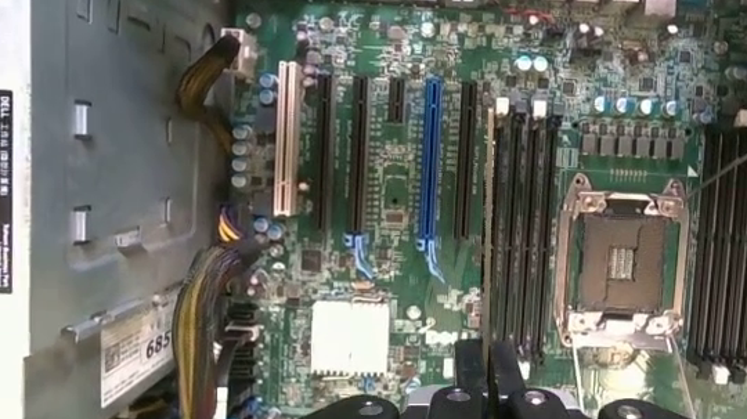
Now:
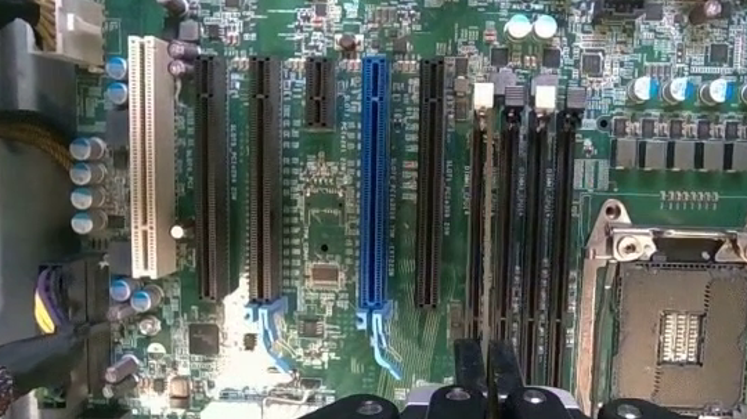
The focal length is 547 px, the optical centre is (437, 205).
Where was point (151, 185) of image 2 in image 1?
[289, 156]
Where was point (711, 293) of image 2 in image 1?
[641, 235]
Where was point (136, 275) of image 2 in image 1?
[275, 214]
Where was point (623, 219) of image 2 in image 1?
[586, 186]
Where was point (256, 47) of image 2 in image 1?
[355, 70]
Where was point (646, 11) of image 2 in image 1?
[603, 56]
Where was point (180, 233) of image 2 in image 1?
[305, 187]
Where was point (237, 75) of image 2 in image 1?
[341, 87]
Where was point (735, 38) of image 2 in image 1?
[657, 74]
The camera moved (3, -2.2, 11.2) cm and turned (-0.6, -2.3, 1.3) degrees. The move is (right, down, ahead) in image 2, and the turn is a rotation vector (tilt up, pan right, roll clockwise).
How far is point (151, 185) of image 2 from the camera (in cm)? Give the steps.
In image 1: (289, 156)
Lens distortion: small
With the camera's turn undone = (289, 156) rotated by (0.6, 2.3, -1.3) degrees = (311, 154)
Disparity in x = 311 - 151 = 160 px
Pixels from centre = 311 - 437 = -126 px
Depth = (focal length * move right - pixels from centre * move ahead) / disparity = (547 * 3 - (-126) * 11.2) / 160 = (1641 - (-1411.2)) / 160 = 3052.2 / 160 = 19.1 cm
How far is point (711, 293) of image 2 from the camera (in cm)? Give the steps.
In image 1: (641, 235)
Lens distortion: small
With the camera's turn undone = (641, 235) rotated by (0.6, 2.3, -1.3) degrees = (667, 225)
Disparity in y = 225 - 293 = -68 px
Pixels from centre = 225 - 205 = 20 px
Depth = (focal length * move down - pixels from centre * move ahead) / disparity = (547 * (-2.2) - 20 * 11.2) / (-68) = (-1203.4 - 224) / (-68) = -1427.4 / (-68) = 21.0 cm
